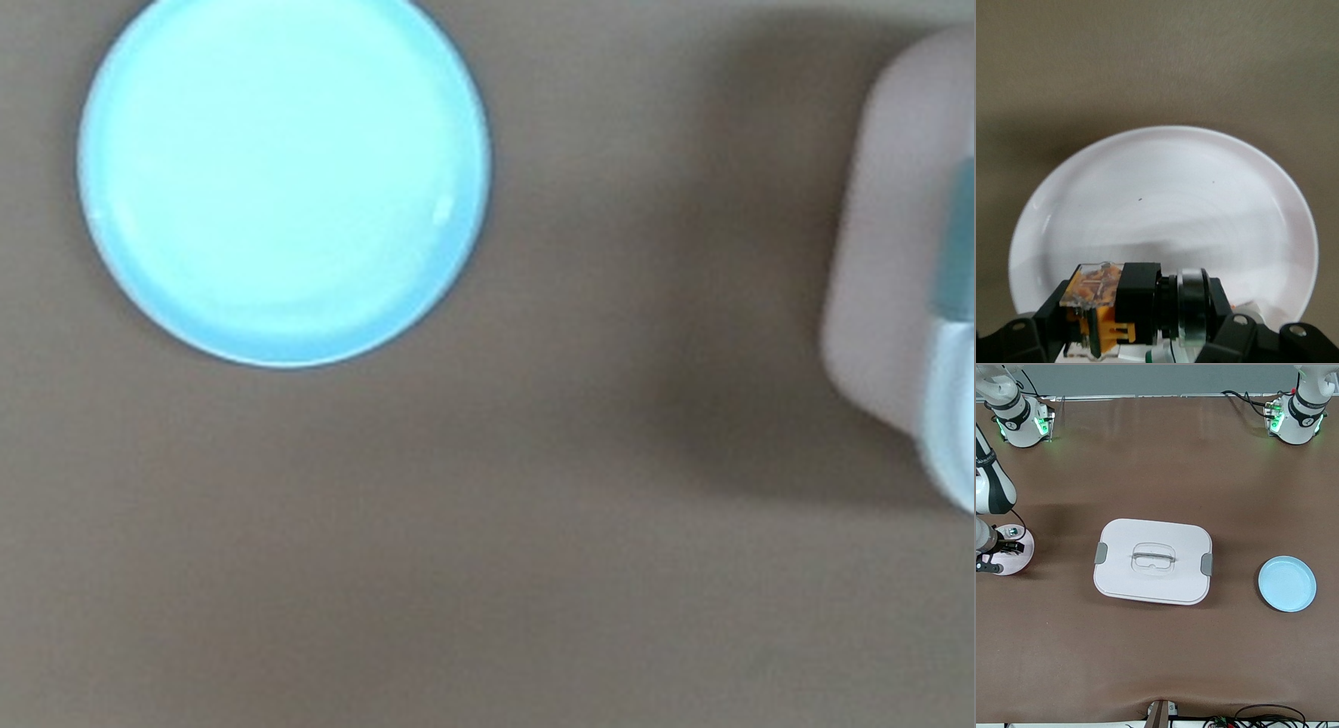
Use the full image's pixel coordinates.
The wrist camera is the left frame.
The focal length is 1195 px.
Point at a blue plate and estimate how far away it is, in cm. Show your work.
Location: (284, 164)
Opposite edges: (78, 162), (490, 162)
Size in the image = 490 - 78 = 412 px
Real size ≈ 19.1 cm
Distance from the camera = focal length × real size / size in the image = 1195 × 19.1 / 412 = 55.4 cm
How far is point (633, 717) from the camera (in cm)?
67.6
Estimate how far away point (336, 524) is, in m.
0.618
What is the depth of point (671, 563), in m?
0.656
